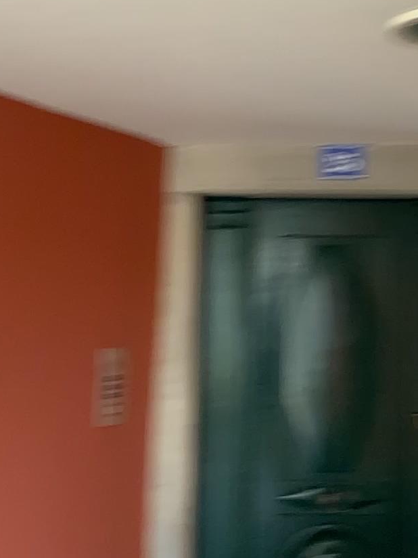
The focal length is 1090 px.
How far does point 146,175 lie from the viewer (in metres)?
4.12

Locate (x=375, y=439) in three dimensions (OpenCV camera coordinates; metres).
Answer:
(0.66, 0.64, 4.37)

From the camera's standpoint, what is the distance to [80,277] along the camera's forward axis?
3.78m

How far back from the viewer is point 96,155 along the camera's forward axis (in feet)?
12.5

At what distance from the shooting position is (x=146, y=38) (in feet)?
8.79

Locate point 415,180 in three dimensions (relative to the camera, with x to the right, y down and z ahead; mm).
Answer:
(827, -391, 4299)

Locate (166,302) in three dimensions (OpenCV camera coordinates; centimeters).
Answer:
(-16, 9, 428)

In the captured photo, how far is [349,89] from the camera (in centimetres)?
321

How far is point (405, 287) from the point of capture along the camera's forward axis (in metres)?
4.37

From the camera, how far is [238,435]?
14.5 ft

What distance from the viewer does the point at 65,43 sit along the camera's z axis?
108 inches

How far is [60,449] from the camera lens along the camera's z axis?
3.70 metres
